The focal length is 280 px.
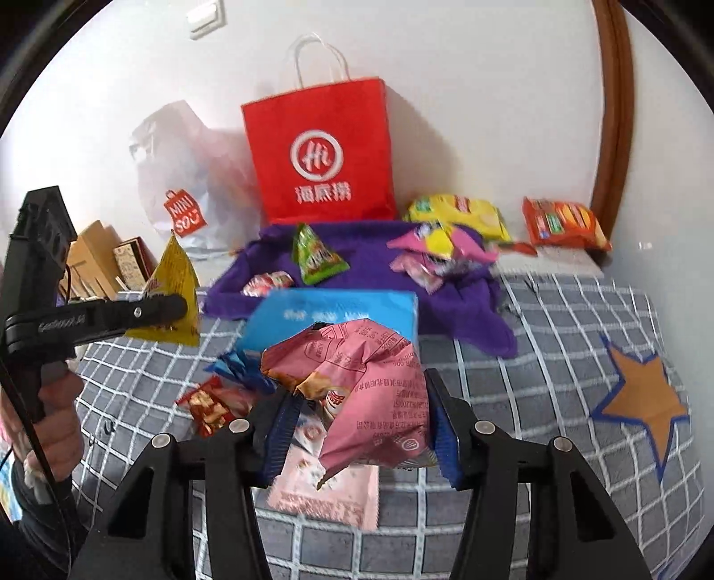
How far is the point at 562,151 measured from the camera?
1.252 ft

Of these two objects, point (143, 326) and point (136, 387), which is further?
point (136, 387)

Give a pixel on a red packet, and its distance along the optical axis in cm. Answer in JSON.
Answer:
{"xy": [207, 403], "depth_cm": 21.2}

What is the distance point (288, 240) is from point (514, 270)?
1.234ft

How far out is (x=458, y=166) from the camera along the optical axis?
45.9 centimetres

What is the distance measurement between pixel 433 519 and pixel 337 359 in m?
0.154

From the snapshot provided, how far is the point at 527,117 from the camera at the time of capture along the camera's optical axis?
14.09 inches

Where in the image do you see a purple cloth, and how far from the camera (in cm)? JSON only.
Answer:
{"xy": [375, 263], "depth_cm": 39.7}

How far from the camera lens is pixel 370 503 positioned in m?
0.154

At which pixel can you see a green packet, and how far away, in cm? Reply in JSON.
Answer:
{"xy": [314, 256], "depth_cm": 36.8}

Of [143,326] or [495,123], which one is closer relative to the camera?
[143,326]

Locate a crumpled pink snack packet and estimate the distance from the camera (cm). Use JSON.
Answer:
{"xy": [370, 383], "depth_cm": 8.2}

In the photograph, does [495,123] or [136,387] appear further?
[495,123]

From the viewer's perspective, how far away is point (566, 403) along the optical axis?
7.59 inches

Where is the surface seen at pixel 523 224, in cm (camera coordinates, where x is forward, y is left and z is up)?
(48.3, -33.1, 16.4)

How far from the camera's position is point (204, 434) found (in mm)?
196

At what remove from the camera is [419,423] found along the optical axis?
0.269 feet

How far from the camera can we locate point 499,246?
1.383ft

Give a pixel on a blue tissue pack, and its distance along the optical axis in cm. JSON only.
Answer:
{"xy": [330, 312], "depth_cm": 24.0}

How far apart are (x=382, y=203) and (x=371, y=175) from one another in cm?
5.0

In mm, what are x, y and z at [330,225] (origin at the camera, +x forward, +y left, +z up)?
(453, 55, 132)

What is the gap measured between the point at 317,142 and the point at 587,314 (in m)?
0.461

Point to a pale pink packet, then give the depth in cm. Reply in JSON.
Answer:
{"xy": [330, 490], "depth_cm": 15.6}
